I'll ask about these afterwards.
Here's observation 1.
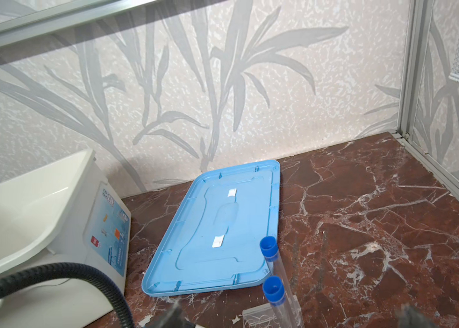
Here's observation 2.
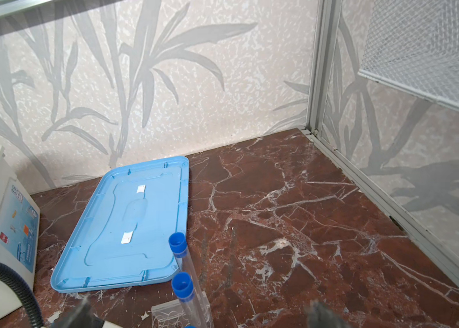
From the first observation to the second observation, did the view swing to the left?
No
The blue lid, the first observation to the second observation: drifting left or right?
Left
